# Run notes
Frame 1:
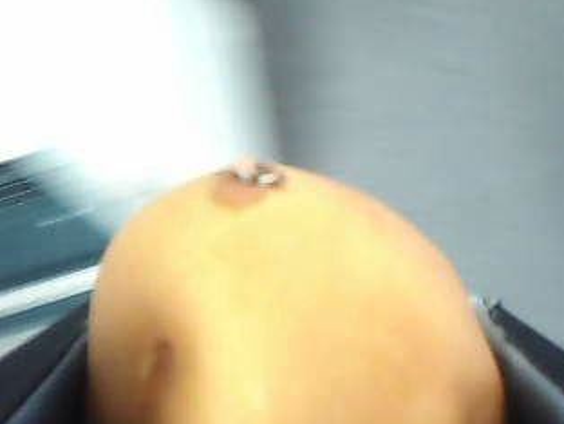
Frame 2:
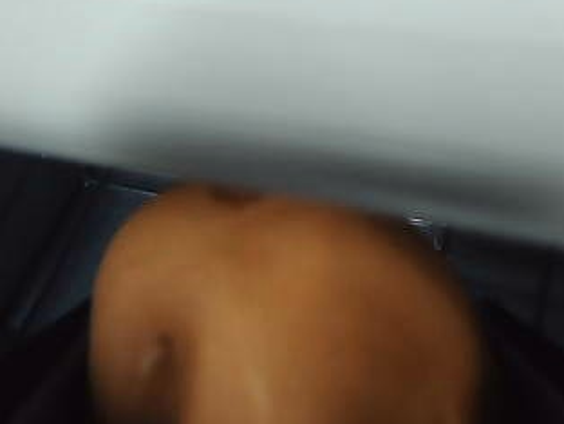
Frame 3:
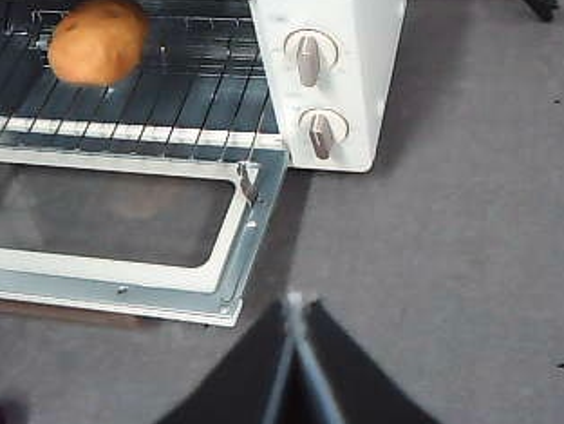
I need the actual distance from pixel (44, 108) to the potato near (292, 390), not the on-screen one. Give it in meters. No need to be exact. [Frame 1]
0.34 metres.
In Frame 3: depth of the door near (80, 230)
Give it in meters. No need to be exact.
0.67 metres.
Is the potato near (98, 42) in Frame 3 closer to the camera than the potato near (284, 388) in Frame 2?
No.
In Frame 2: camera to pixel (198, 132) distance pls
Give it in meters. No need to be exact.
0.07 metres.
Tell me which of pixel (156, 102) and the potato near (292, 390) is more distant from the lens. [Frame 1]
Pixel (156, 102).
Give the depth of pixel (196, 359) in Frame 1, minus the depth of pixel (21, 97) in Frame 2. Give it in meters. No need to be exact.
0.02 metres.
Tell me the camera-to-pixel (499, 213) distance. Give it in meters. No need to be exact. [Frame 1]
0.52 metres.
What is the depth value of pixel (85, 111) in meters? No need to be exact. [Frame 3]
0.68 metres.
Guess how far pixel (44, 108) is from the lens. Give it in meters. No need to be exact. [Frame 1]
0.40 metres.
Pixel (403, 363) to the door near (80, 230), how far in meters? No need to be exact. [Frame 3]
0.28 metres.
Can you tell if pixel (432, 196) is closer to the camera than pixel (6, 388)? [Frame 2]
Yes.
